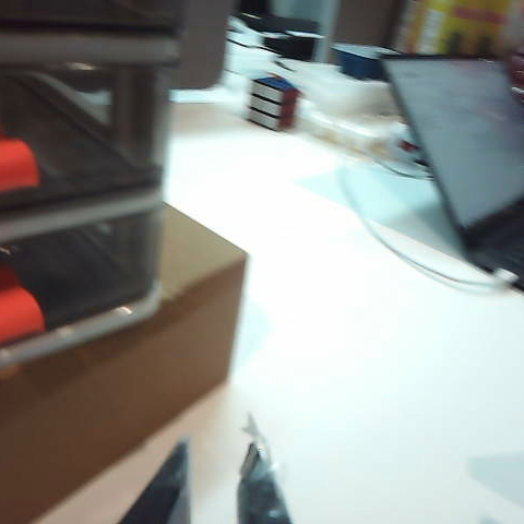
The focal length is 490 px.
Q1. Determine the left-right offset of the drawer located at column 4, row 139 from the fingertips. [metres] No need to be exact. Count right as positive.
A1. -0.07

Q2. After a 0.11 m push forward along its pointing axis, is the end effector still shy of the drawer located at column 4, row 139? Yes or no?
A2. no

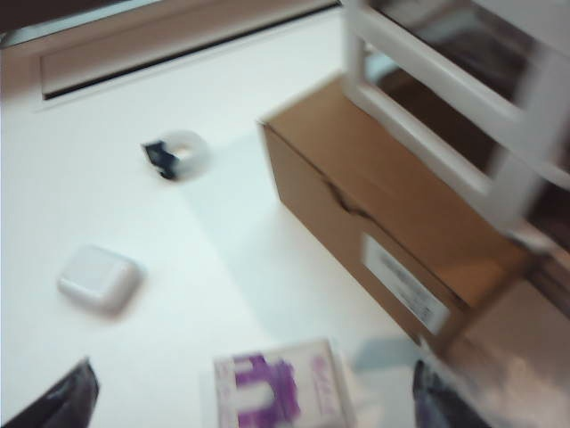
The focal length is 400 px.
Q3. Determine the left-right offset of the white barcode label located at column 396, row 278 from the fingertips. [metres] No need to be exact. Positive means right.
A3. +0.07

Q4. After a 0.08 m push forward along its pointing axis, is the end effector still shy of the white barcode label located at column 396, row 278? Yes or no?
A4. yes

